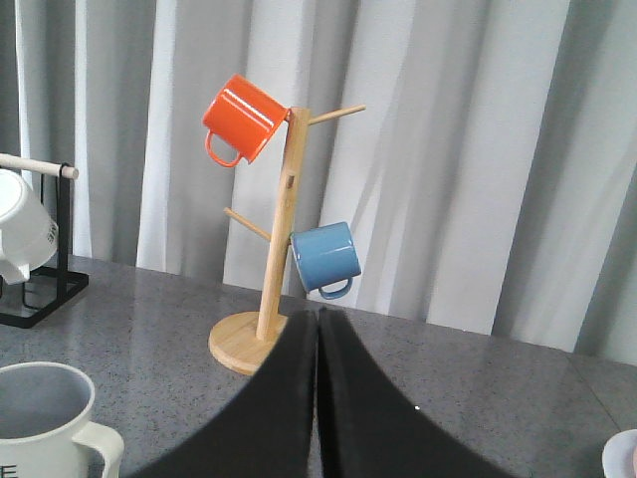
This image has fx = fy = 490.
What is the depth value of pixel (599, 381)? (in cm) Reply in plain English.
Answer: The distance from the camera to pixel (599, 381) is 65.5 centimeters.
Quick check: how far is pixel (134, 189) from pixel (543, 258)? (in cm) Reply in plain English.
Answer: The distance from pixel (134, 189) to pixel (543, 258) is 60.8 centimeters.
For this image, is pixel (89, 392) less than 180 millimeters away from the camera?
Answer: Nope
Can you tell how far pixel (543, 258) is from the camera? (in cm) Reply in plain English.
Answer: Looking through the camera, pixel (543, 258) is about 69.1 centimeters away.
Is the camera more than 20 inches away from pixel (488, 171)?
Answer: Yep
